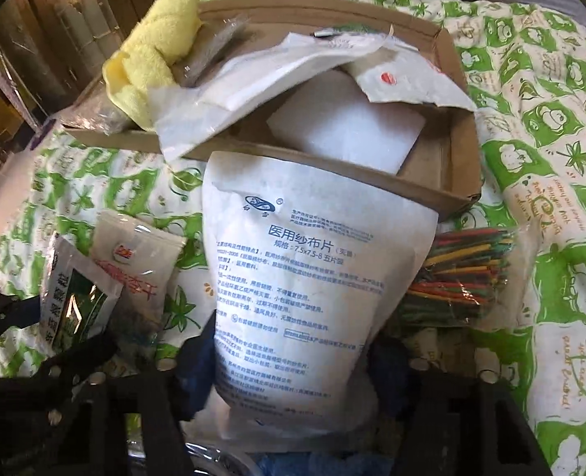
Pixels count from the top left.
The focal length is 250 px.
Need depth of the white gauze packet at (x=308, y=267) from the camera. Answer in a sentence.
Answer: From where the picture was taken, the white gauze packet at (x=308, y=267) is about 8.1 cm away.
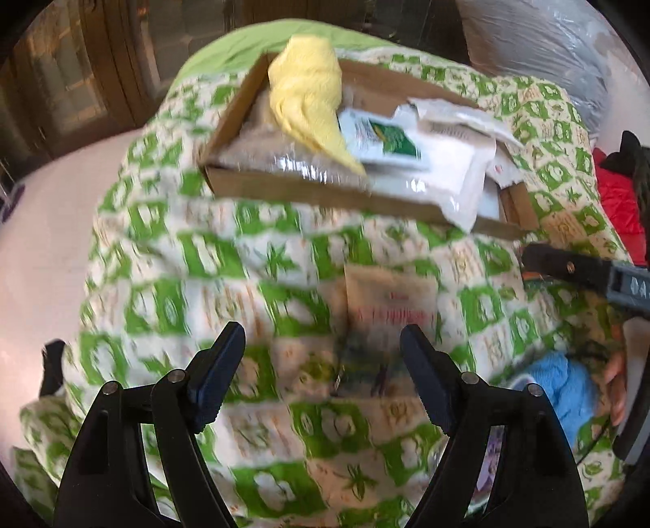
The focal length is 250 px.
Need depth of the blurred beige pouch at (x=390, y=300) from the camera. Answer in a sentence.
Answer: From where the picture was taken, the blurred beige pouch at (x=390, y=300) is about 15.8 cm away.
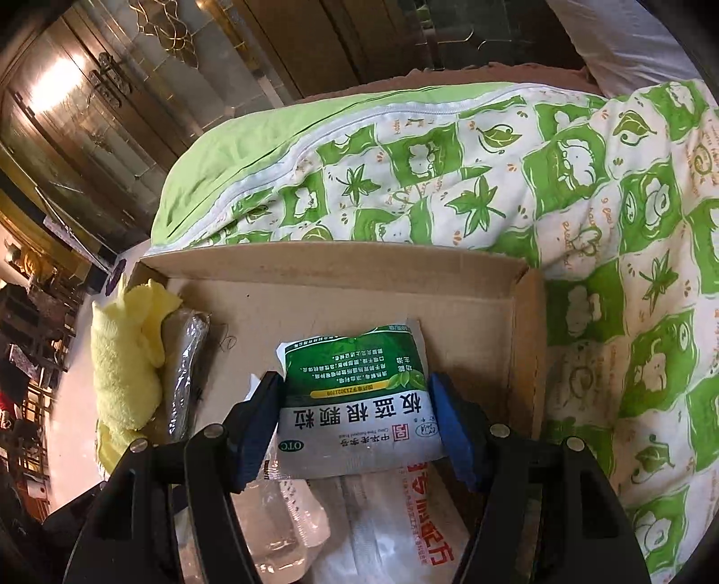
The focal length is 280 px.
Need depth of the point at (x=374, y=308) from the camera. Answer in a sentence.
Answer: From where the picture was taken, the point at (x=374, y=308) is about 14.2 cm away.
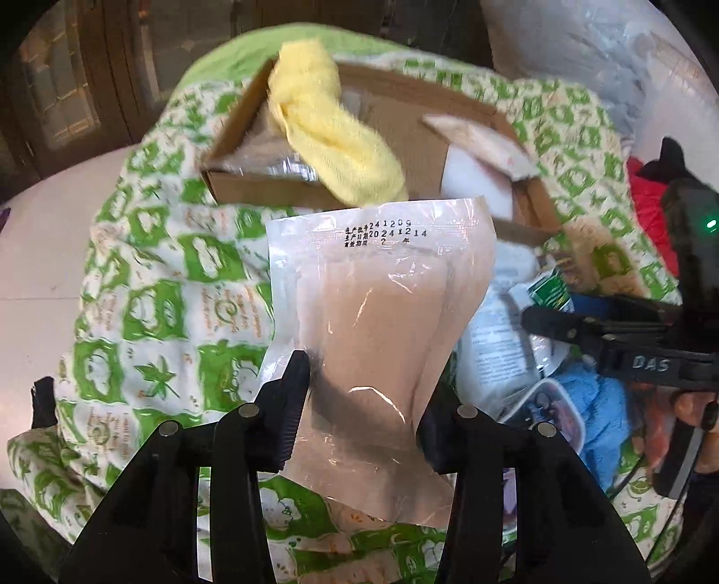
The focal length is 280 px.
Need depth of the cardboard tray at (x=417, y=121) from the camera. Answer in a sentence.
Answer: From where the picture was taken, the cardboard tray at (x=417, y=121) is about 26.3 cm away.
